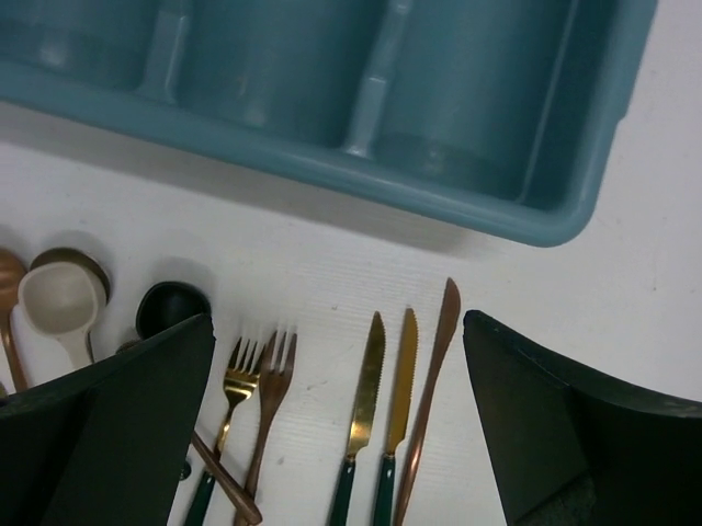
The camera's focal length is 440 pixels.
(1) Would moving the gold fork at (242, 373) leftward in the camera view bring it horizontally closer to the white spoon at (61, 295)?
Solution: Yes
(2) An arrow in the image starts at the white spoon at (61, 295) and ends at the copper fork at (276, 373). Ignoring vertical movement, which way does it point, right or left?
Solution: Right
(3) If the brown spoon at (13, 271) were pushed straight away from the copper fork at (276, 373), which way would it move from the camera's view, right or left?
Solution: Left
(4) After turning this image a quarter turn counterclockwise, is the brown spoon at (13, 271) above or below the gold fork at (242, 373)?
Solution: Below
